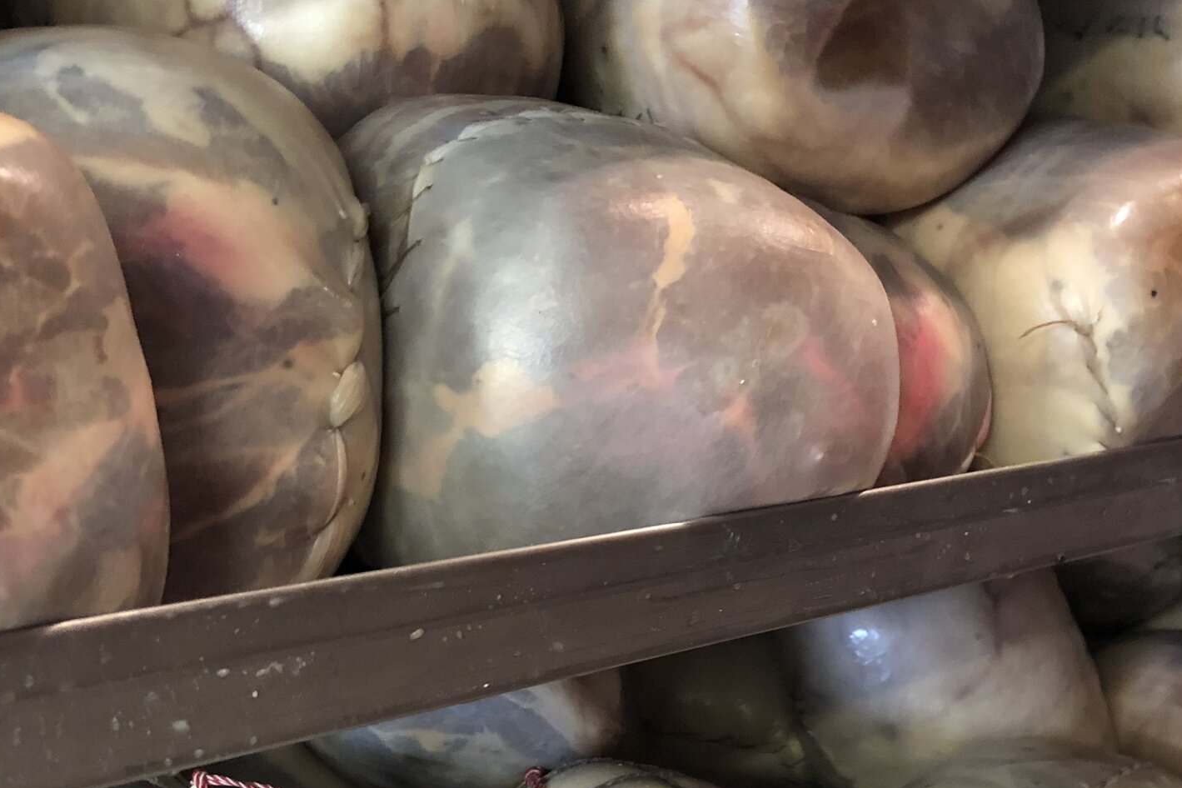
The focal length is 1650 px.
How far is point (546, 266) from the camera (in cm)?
58.1
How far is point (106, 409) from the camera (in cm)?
47.0
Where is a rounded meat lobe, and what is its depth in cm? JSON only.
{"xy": [216, 283], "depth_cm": 52.6}
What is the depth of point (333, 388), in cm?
55.8
